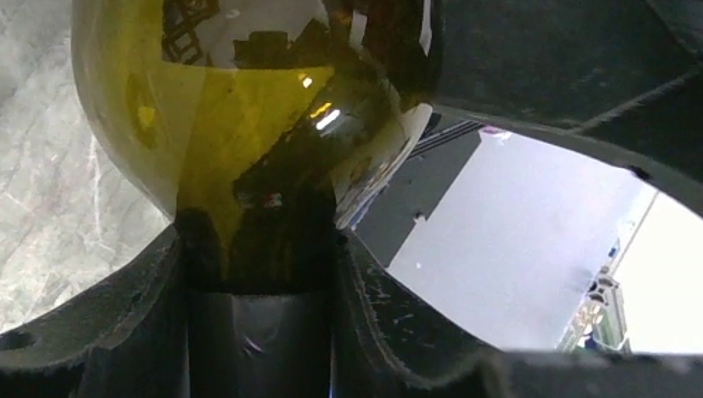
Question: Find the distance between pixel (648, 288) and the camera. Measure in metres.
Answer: 0.808 metres

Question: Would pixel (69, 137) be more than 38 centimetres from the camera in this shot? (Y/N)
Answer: N

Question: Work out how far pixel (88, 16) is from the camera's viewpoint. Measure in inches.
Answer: 3.9 inches

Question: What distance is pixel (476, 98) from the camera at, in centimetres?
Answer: 15.9 centimetres

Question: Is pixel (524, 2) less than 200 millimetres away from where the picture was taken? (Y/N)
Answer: Y

